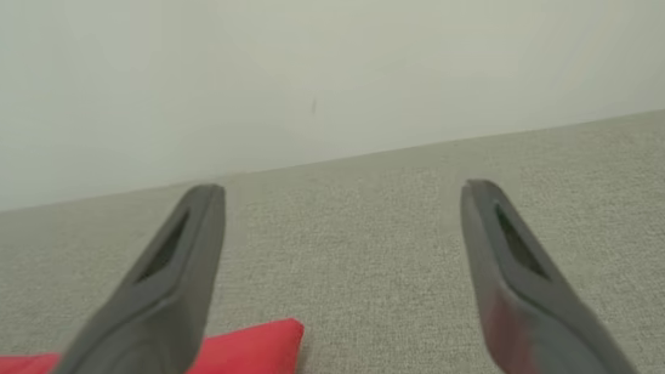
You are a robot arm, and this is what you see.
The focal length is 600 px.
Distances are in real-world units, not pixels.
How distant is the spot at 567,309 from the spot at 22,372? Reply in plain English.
It comes to 11.1 in.
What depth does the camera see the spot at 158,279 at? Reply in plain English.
Close to 3.4 in.
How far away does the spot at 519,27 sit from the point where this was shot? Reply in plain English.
23.4 in, roughly.
